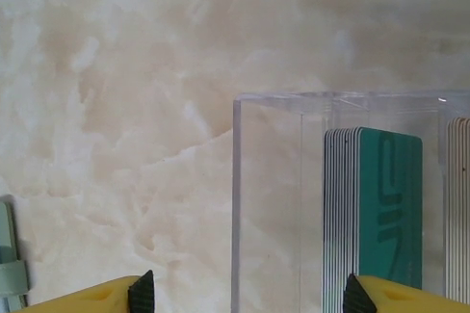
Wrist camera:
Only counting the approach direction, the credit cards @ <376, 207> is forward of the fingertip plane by 0.04 m.
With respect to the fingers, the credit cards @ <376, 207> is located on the right.
